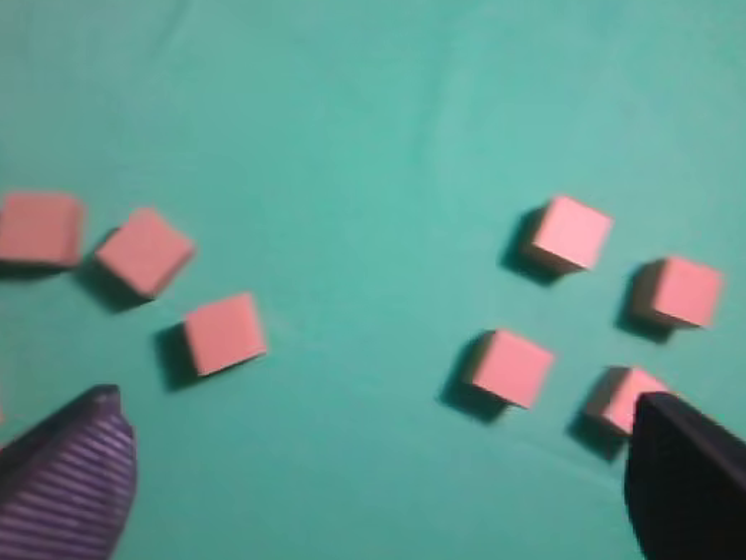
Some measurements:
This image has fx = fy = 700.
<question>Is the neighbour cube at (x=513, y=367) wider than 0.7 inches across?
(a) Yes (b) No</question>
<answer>(a) Yes</answer>
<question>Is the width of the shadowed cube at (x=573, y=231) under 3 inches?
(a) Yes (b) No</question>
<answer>(a) Yes</answer>
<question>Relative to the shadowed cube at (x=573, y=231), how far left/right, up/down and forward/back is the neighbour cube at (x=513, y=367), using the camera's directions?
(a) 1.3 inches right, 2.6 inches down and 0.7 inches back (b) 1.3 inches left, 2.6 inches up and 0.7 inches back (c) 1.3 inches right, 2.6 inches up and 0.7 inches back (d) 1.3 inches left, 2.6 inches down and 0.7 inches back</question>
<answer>(d) 1.3 inches left, 2.6 inches down and 0.7 inches back</answer>
